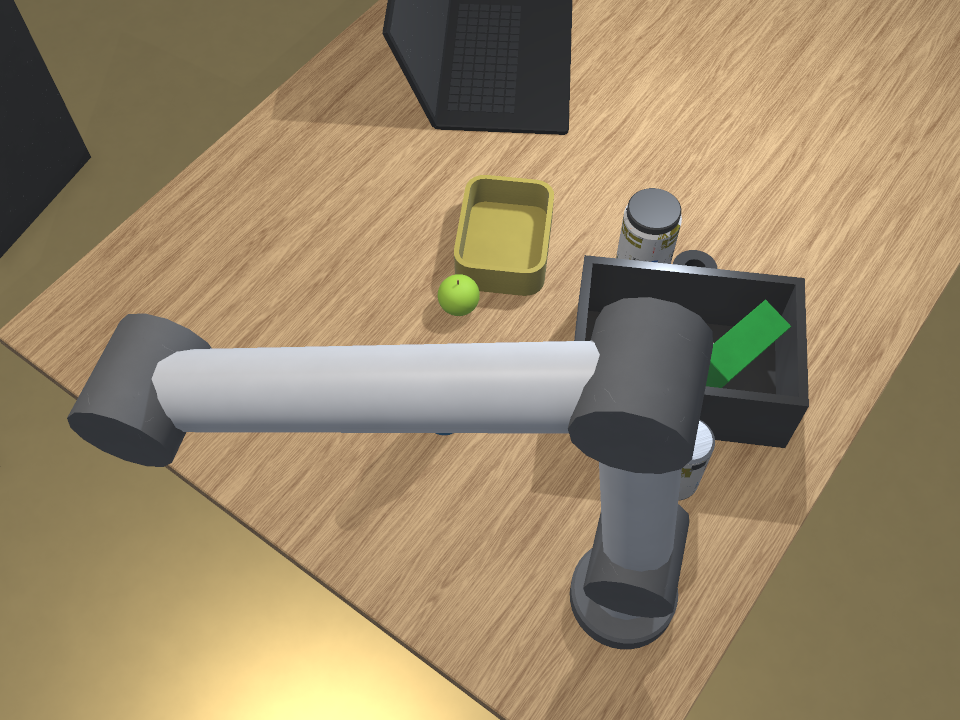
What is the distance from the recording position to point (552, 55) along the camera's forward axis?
1.756 m

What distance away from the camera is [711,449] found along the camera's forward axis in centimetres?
124.5

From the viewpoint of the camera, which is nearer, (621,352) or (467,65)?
(621,352)

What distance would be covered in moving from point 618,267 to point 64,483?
1344mm

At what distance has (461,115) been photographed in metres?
1.685

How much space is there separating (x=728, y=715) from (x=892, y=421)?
0.745 m

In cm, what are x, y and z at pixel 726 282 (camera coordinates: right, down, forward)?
(33.8, -10.6, 138.9)

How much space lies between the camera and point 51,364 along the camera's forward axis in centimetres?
145.8

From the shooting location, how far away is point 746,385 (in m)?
1.426

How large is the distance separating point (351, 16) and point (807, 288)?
1.805 metres

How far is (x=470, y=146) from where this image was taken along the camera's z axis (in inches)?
65.58

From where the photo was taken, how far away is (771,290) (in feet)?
4.564

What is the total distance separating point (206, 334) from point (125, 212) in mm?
1165

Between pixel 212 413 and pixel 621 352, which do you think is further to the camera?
pixel 212 413

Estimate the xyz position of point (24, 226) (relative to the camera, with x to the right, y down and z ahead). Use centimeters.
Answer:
(-110.5, -32.4, 245.7)

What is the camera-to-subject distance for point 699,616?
1.261 metres

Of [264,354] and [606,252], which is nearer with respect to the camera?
[264,354]
